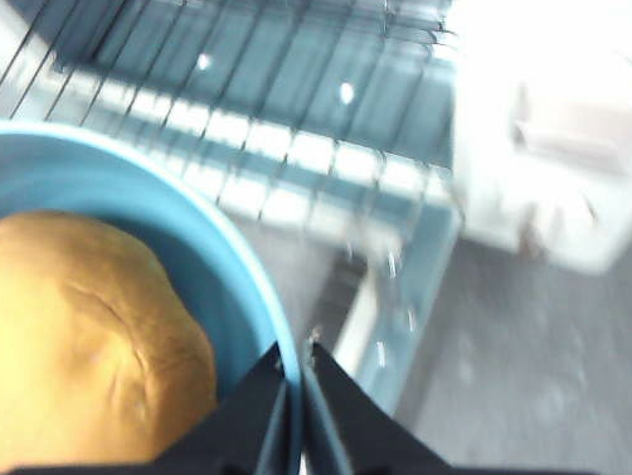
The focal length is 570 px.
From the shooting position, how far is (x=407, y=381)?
293mm

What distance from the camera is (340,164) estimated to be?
0.29 meters

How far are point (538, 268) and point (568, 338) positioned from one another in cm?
3.8

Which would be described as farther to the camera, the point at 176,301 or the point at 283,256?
the point at 283,256

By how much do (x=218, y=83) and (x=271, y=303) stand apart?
0.926 feet

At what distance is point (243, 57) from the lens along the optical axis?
369 mm

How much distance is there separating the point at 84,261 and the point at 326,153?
0.17 metres

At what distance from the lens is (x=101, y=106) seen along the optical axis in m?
0.35

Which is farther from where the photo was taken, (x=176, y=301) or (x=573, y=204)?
(x=573, y=204)

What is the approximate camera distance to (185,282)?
15.7 cm

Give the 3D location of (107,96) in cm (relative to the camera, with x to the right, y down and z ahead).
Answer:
(-12.9, -8.7, 34.9)

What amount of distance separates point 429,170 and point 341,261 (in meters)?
0.09

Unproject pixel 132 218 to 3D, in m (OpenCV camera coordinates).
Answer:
(-0.050, -0.005, 0.152)

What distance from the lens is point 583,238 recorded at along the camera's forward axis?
24.5 centimetres

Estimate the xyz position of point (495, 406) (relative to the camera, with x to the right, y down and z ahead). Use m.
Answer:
(0.088, 0.083, 0.281)

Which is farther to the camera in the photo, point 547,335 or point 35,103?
point 35,103

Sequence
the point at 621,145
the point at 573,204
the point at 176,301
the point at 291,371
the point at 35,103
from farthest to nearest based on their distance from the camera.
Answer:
the point at 35,103, the point at 573,204, the point at 621,145, the point at 176,301, the point at 291,371

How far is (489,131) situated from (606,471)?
0.573ft

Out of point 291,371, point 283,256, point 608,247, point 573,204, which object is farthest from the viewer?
point 283,256

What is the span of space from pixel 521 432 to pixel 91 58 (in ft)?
1.15

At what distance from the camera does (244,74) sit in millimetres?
365

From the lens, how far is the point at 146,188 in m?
0.14

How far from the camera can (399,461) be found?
8.1 cm
